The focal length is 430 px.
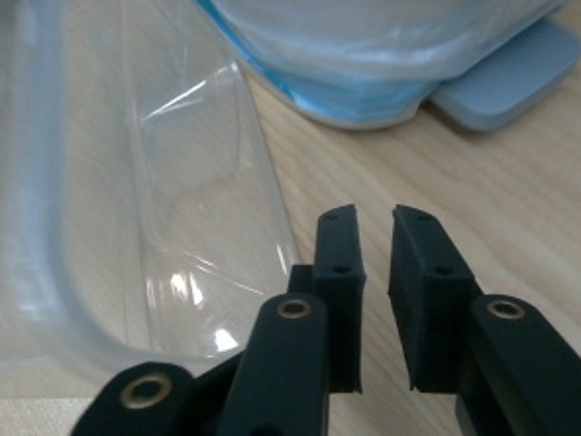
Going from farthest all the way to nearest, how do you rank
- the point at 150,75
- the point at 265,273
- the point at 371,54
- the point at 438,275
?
the point at 150,75 → the point at 265,273 → the point at 371,54 → the point at 438,275

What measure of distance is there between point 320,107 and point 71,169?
0.12 metres

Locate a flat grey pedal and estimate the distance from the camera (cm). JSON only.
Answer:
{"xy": [509, 77], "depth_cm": 17.2}

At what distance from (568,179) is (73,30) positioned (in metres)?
0.29

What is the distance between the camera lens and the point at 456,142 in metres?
0.20

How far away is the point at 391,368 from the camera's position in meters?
0.15

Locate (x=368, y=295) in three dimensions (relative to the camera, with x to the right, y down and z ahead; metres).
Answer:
(0.031, 0.031, 0.167)

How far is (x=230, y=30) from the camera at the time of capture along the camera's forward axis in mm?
181

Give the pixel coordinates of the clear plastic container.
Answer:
[63, 215]

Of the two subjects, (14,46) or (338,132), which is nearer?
(338,132)

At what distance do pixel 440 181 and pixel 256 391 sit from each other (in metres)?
0.16

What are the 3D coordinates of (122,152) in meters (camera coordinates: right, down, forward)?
(-0.082, -0.032, 0.219)

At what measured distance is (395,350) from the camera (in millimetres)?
156

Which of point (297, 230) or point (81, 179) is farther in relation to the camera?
point (81, 179)

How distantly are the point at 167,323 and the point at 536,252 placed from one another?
0.15 metres

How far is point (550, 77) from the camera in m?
0.17

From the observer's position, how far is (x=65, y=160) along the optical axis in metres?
0.22

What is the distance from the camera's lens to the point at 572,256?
6.41 inches

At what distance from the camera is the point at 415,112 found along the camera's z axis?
0.681ft
